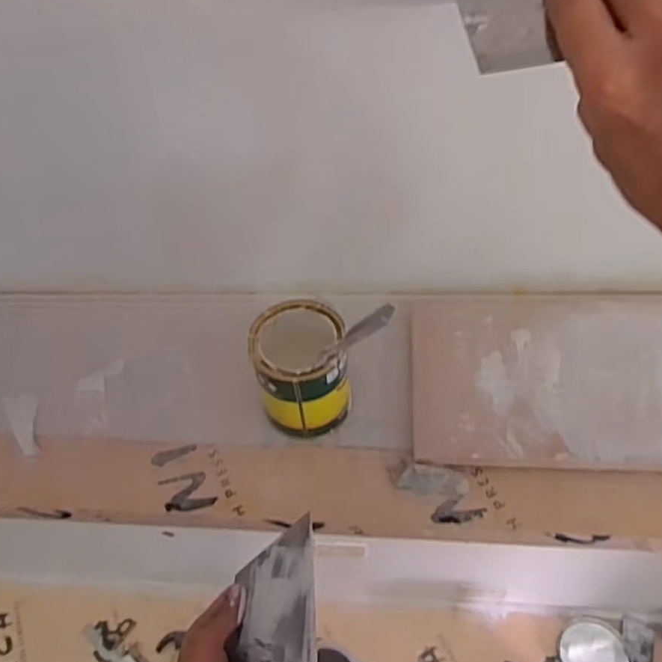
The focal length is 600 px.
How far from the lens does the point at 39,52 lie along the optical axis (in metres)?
0.75

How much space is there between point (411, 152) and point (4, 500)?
2.159 ft

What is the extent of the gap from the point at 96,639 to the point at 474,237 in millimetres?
1514

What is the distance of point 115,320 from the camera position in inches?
32.64

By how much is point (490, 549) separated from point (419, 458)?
3.690 ft

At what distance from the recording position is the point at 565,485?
66.3 cm

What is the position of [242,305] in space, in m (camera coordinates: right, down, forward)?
(-0.123, -0.035, 0.833)

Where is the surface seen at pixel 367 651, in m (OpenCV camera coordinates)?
(0.100, 0.873, 1.576)

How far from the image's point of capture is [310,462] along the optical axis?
0.70 meters

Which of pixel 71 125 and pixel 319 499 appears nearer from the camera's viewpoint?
pixel 319 499

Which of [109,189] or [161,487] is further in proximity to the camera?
[109,189]

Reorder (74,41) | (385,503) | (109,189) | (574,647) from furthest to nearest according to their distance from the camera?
(574,647) → (109,189) → (74,41) → (385,503)

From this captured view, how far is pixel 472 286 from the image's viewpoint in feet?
2.70

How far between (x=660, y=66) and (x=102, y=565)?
1.87 meters

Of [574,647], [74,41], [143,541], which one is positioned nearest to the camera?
[74,41]

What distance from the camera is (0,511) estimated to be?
2.230ft

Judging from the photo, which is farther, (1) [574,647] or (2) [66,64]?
(1) [574,647]

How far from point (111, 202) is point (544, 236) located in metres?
0.59

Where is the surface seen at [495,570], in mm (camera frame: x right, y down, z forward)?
(453, 661, 1628)

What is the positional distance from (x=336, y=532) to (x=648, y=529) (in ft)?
1.08

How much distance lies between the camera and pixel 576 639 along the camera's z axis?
155.1 centimetres

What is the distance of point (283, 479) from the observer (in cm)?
68.7

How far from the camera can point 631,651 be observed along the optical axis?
1530 mm
